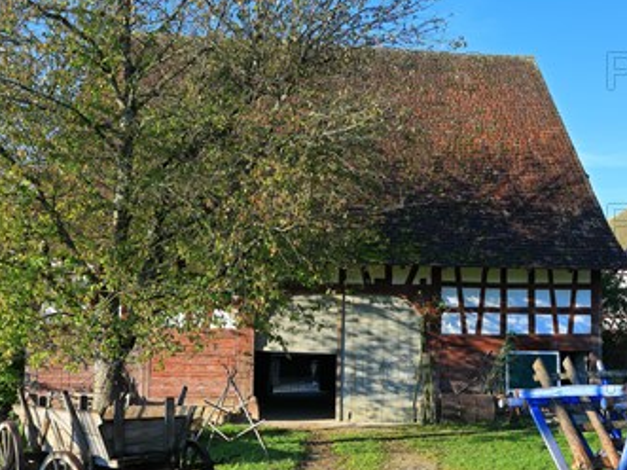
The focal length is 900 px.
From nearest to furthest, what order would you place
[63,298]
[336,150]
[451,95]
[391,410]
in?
[63,298] → [336,150] → [391,410] → [451,95]

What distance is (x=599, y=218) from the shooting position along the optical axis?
18041 millimetres

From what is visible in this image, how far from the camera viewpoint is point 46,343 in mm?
9642

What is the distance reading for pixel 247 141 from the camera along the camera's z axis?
10.2 metres

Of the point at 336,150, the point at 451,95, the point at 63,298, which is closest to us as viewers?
the point at 63,298

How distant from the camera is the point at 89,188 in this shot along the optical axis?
9703 millimetres

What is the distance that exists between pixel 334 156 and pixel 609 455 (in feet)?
20.5

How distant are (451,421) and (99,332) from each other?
9366mm

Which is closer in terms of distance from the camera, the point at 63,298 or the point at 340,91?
the point at 63,298

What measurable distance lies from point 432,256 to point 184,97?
26.6 ft

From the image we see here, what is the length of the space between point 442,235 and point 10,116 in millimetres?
9980

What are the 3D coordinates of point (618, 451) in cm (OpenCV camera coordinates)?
(216, 154, 614)

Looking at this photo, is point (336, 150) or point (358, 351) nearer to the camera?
point (336, 150)

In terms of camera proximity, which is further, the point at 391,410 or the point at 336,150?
the point at 391,410

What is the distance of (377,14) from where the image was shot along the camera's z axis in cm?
1183

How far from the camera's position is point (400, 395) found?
57.7ft

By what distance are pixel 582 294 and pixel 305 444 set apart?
6.85 meters

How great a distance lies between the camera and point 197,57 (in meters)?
10.8

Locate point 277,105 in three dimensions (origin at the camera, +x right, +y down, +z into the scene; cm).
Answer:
(-40, -150, 1061)

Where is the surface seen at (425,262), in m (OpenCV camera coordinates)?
(2.14, 0.52, 17.14)

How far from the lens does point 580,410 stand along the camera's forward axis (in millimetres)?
6002

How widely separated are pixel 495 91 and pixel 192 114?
12730 millimetres

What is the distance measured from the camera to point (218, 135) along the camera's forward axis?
404 inches
